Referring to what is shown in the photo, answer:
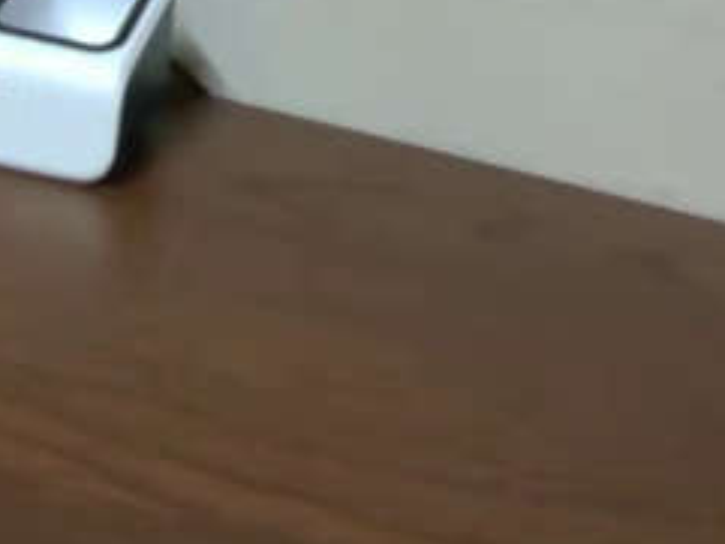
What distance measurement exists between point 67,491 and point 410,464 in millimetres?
121

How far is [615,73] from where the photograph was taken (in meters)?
0.578

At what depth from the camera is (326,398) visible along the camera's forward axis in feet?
1.287

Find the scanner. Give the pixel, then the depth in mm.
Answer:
[61,61], 480 mm

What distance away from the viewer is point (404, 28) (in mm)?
591

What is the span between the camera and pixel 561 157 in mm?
610

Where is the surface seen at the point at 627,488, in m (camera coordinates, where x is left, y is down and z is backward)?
(-0.104, 0.085, -0.374)

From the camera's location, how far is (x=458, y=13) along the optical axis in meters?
0.581

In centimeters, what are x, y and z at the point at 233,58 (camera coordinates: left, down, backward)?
(7.9, -13.4, -62.3)

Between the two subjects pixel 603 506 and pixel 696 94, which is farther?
pixel 696 94

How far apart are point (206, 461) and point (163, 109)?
30.9 centimetres

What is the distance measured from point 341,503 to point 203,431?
0.060m

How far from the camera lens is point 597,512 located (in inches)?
14.17

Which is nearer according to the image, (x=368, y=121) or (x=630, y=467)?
(x=630, y=467)

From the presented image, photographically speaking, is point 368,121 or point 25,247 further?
point 368,121

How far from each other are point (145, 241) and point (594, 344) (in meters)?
0.218

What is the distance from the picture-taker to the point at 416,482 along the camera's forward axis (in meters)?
0.359

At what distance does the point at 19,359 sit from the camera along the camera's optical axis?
38.3 cm
